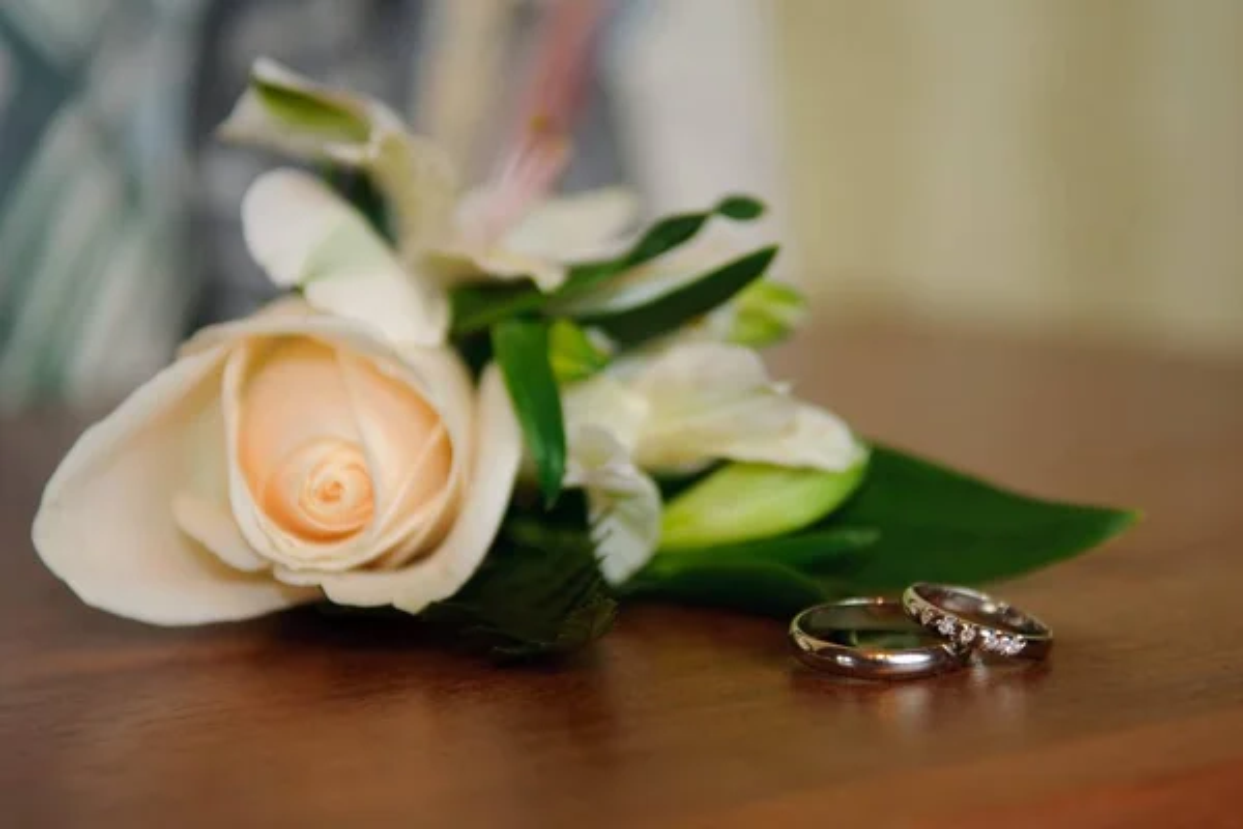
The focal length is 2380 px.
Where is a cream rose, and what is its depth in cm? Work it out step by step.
Position in the image: (282, 475)
Opposite edges: (34, 529), (518, 434)
Size in the image = √((518 - 34)² + (529 - 434)²) = 493 px
Real size ≈ 6.0 cm
Depth = focal length · real size / size in the image = 2380 · 6.0 / 493 = 29.0 cm
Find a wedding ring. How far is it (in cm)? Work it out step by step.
Position in the image: (860, 658)
Opposite edges: (790, 629), (968, 658)
Size in the image = √((968 - 790)² + (658 - 629)²) = 180 px
Real size ≈ 2.1 cm
Depth = focal length · real size / size in the image = 2380 · 2.1 / 180 = 27.8 cm
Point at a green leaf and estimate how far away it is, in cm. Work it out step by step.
Position in the image: (960, 525)
Opposite edges: (823, 525), (1130, 525)
Size in the image = 1130 - 823 = 307 px
Real size ≈ 4.1 cm
Depth = focal length · real size / size in the image = 2380 · 4.1 / 307 = 31.8 cm
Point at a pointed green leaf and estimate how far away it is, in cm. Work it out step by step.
Position in the image: (591, 272)
Opposite edges: (454, 322), (761, 206)
Size in the image = √((761 - 454)² + (322 - 206)²) = 328 px
Real size ≈ 4.3 cm
Depth = focal length · real size / size in the image = 2380 · 4.3 / 328 = 31.2 cm
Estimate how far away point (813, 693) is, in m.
0.274
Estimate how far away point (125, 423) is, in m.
0.286
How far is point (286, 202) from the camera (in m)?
0.305
